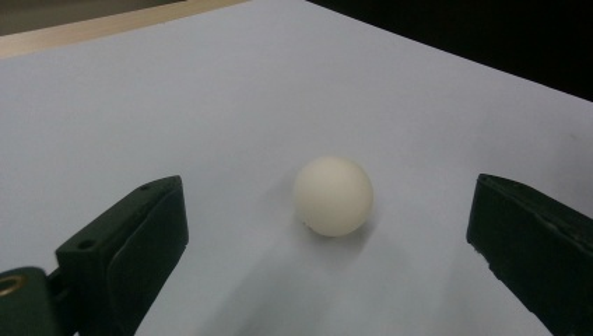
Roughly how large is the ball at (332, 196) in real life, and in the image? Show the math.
True size ≈ 3.8 cm
Endpoints: (332, 157), (332, 237)
Apparent size = 237 - 157 = 80 px
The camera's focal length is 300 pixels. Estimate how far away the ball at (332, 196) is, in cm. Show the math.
Depth = focal length · true size / apparent size = 300 · 3.8 / 80 = 14.2 cm
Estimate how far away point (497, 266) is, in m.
0.07
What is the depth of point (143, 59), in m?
0.27
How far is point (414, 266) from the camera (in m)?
0.15
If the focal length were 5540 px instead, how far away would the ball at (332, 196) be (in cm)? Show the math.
Depth = focal length · true size / apparent size = 5540 · 3.8 / 80 = 263.1 cm
